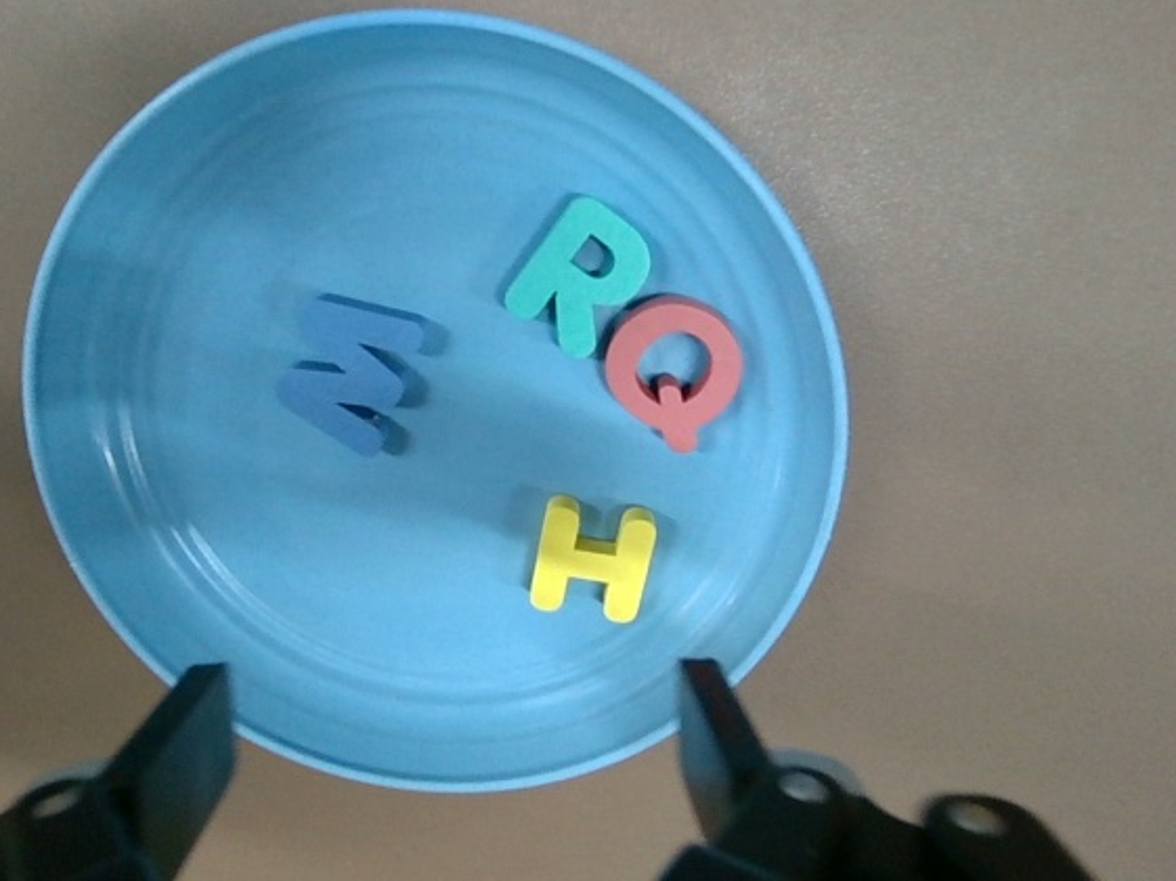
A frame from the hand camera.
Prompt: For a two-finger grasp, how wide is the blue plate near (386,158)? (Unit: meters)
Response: Roughly 0.194 m.

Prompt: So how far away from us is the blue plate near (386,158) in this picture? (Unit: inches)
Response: Roughly 7.6 in.

